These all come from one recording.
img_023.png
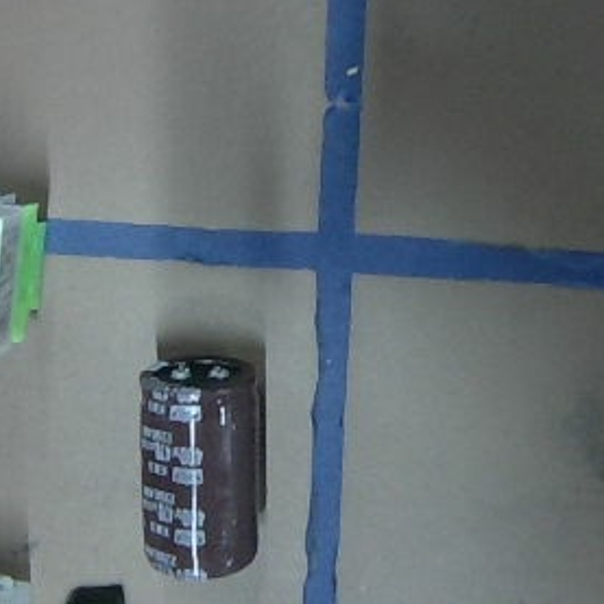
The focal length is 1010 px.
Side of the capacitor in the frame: left.
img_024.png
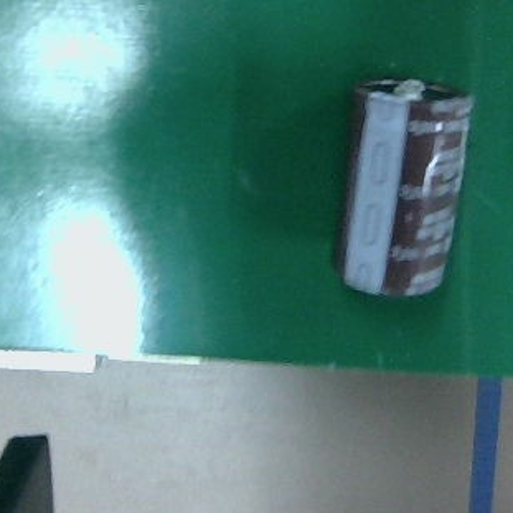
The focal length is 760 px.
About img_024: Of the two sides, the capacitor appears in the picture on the right.
